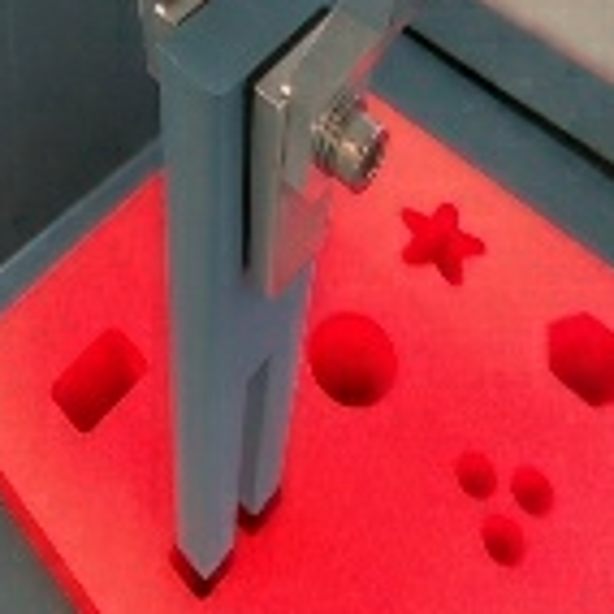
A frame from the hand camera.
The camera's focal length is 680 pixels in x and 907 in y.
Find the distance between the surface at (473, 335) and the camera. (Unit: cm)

29

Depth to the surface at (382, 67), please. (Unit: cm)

45

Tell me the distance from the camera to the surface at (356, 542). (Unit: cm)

24

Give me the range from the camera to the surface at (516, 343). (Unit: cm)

29

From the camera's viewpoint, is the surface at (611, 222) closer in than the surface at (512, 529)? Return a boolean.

False

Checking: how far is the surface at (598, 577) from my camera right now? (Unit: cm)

24

